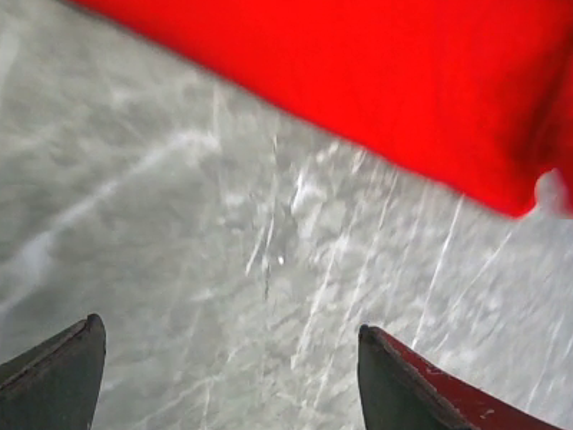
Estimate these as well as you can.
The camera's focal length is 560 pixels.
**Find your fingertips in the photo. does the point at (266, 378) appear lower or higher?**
lower

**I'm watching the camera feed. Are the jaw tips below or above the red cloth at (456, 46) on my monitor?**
below

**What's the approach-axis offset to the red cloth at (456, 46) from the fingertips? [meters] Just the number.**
0.232

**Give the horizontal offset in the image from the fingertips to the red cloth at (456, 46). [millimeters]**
right 124

